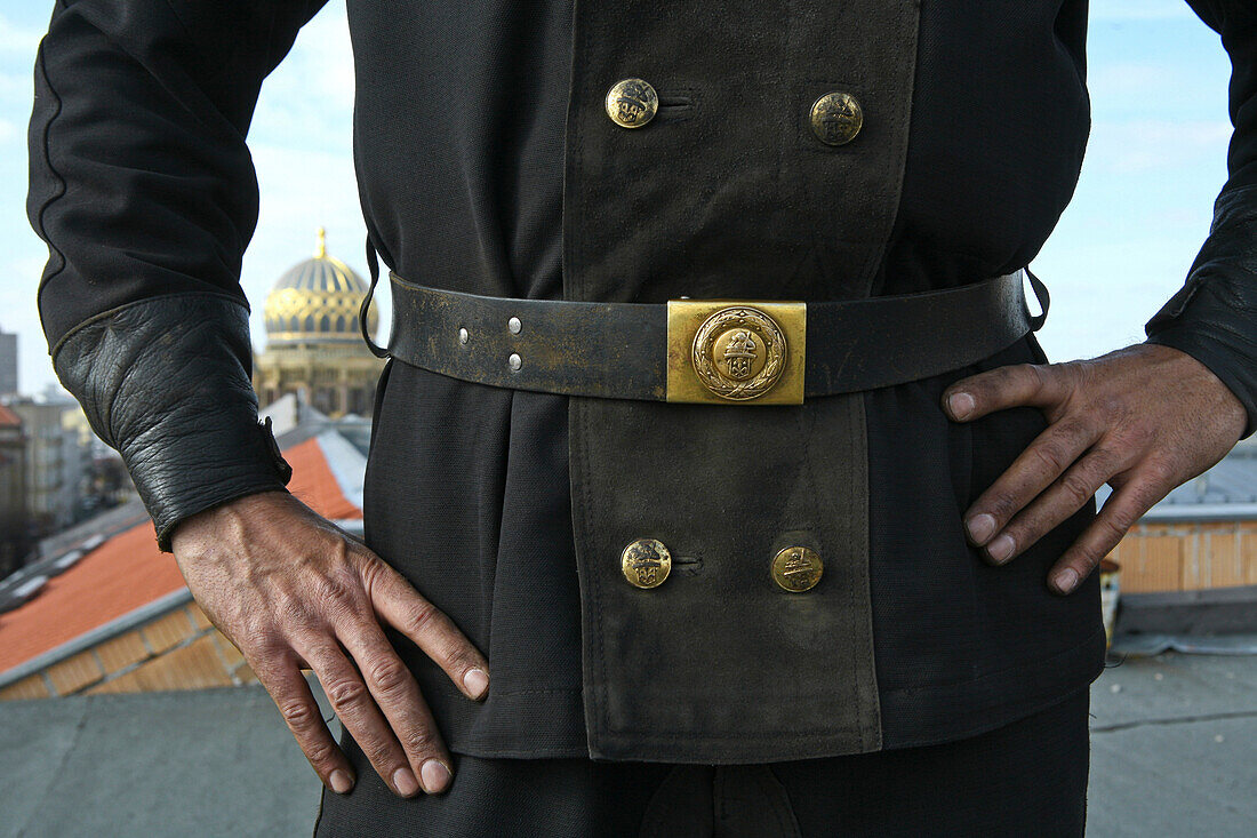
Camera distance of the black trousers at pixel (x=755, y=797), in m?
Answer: approximately 0.561 meters
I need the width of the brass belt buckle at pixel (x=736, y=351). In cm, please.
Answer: approximately 5.9 centimeters
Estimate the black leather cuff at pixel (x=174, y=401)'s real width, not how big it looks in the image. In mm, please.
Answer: approximately 108 millimeters
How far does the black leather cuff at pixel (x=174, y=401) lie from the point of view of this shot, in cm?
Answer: approximately 59.7 centimeters
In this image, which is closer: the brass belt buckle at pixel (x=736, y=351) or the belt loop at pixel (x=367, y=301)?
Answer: the brass belt buckle
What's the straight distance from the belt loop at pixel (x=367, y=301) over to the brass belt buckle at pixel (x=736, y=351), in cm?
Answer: approximately 25.2 centimeters
